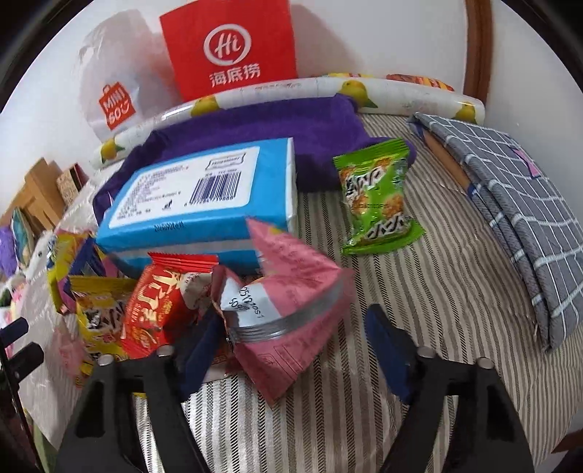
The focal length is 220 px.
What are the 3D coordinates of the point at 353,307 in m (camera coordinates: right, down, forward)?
(0.035, 0.037, 0.132)

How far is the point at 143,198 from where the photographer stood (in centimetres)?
13.0

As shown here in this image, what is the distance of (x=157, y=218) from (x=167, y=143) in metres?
0.294

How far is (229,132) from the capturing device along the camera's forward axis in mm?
308

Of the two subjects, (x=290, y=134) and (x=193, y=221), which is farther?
(x=290, y=134)

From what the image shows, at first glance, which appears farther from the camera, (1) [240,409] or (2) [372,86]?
(2) [372,86]

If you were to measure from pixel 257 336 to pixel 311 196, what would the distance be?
0.142 meters

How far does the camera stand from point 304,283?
9.1cm

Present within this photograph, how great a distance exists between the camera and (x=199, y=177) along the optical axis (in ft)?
0.436

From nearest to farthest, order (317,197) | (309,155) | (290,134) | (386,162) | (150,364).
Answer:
1. (150,364)
2. (386,162)
3. (309,155)
4. (317,197)
5. (290,134)

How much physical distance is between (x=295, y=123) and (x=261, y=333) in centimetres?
30.5

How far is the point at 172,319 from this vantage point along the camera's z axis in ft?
0.298

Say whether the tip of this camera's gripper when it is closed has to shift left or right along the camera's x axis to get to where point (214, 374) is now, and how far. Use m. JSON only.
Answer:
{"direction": "left", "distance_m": 0.049}

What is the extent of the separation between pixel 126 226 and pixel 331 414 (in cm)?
16.8

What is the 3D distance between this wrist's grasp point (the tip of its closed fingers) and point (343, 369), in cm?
4.5

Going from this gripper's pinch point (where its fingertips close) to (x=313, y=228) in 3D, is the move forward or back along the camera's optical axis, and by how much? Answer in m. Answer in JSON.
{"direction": "forward", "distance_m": 0.047}

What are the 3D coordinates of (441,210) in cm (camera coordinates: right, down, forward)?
(13.5, -3.5, 17.6)

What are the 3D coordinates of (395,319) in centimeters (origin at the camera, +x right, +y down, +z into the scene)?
(6.1, 4.4, 12.3)

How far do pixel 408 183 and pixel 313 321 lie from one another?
183 mm

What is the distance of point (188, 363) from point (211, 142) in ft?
1.040

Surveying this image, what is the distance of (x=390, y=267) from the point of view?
0.481 feet

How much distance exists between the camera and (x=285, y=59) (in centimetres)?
28.4

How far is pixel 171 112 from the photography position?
0.978 ft

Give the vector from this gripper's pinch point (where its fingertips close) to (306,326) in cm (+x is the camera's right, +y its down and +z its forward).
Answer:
(0.3, -0.3, -3.9)

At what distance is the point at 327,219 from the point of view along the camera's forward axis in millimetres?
180

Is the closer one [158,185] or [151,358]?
[151,358]

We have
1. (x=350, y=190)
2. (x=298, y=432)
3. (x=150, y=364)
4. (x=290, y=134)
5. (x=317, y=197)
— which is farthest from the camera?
(x=290, y=134)
